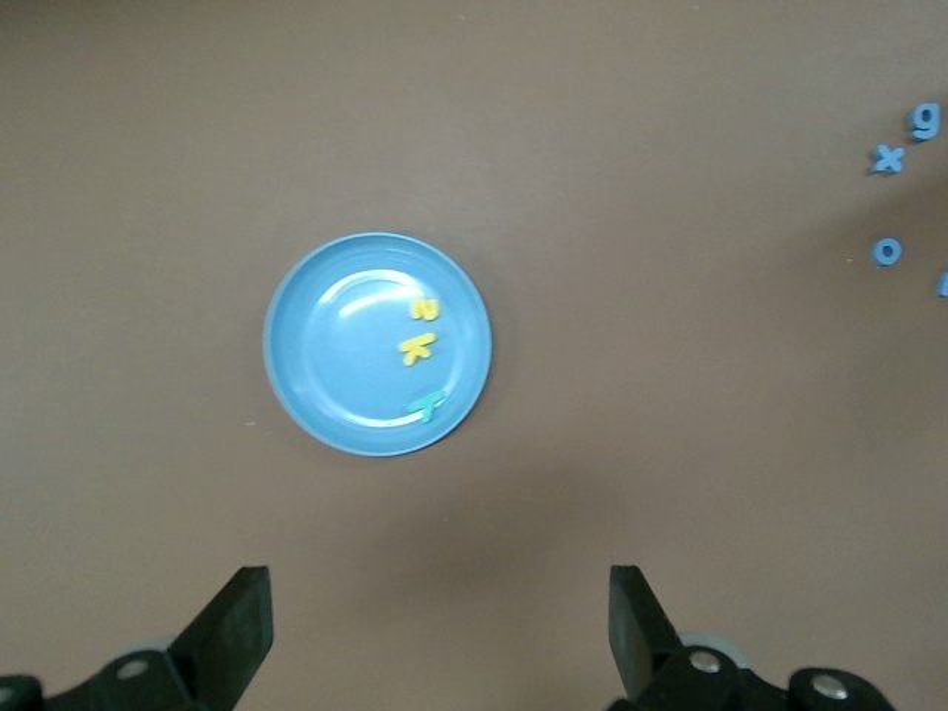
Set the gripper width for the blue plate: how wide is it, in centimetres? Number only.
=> 19.9
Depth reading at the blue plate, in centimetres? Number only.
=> 52.3
